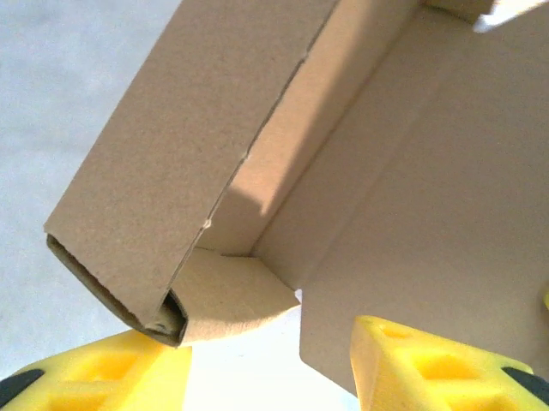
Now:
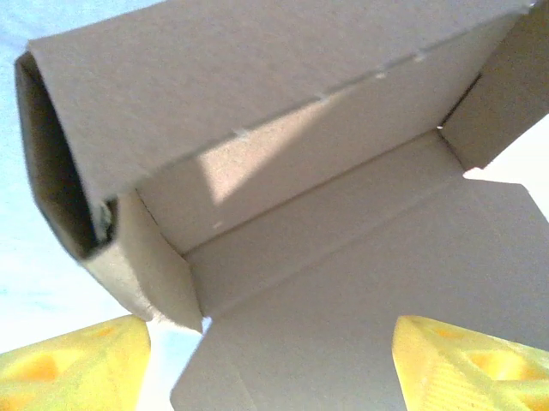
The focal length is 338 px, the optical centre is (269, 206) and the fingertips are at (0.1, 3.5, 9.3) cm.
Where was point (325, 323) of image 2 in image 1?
[400, 242]
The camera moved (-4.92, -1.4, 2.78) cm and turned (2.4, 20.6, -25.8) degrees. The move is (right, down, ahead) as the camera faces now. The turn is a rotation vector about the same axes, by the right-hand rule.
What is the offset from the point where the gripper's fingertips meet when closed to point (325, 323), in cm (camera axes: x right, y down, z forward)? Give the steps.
Same point in image 1: (400, 242)
Lens distortion: small
Without the rotation = (400, 242) rotated by (-2.4, -20.6, 25.8) degrees = (247, 278)
Parallax in x = 247 - 325 = -78 px
Pixels from centre = 247 - 269 = -22 px
Depth = (focal length × move right - pixels from centre × move ahead) / parallax = (338 × (-4.92) - (-22) × 2.78) / (-78) = (-1662.96 - (-61.16)) / (-78) = -1601.8 / (-78) = 20.5 cm
Right of the camera = (x - centre x) × depth / focal length = (325 - 269) × 20.5 / 338 = 3.4 cm
Down from the camera = (y - centre y) × depth / focal length = (323 - 206) × 20.5 / 338 = 7.1 cm
From the fingertips = (right, down, depth) - fingertips = (3.4, 7.1, 20.5) - (0.1, 3.5, 9.3) = (3.3, 3.6, 11.2) cm
Is that point where the fingertips would close? no
